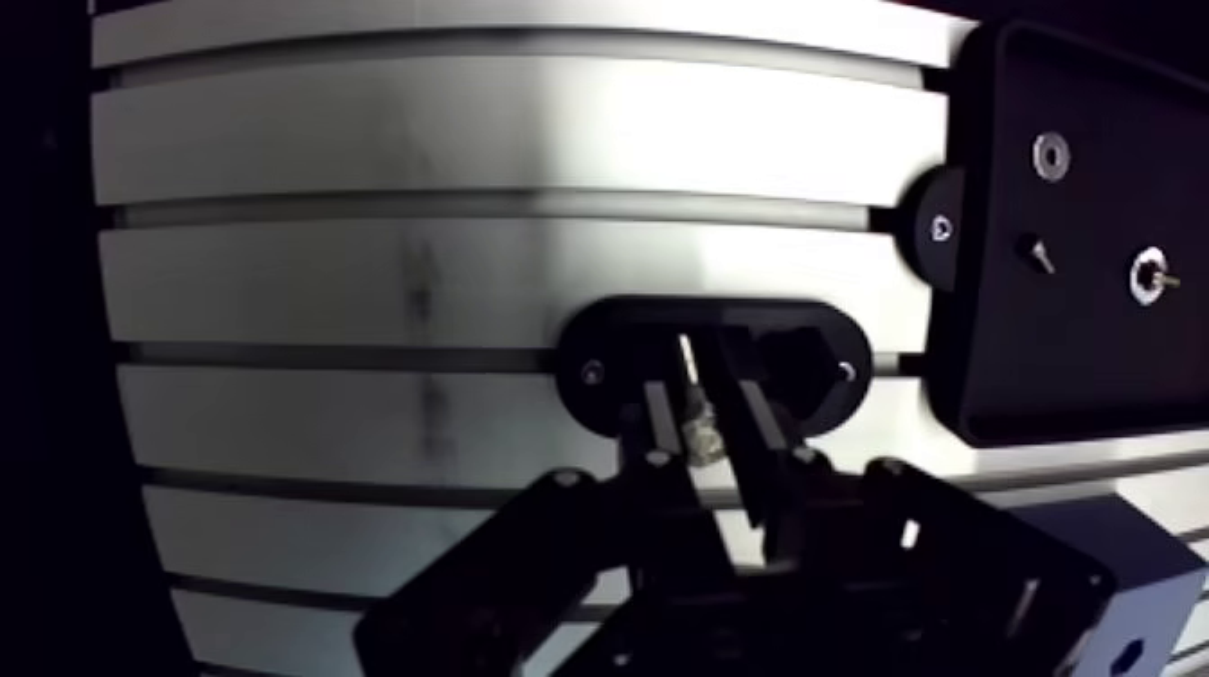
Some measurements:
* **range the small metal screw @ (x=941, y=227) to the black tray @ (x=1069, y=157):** 7 centimetres
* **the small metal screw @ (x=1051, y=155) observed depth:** 20 centimetres
